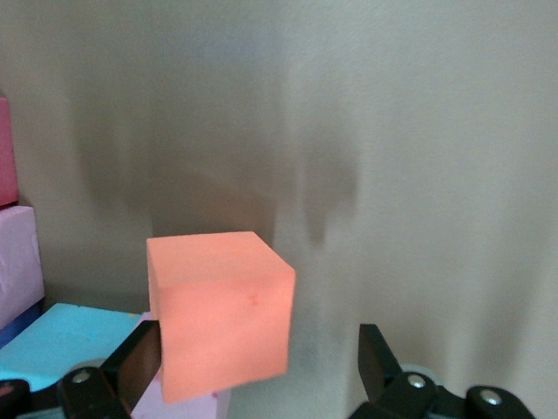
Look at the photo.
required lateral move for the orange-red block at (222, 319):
Left.
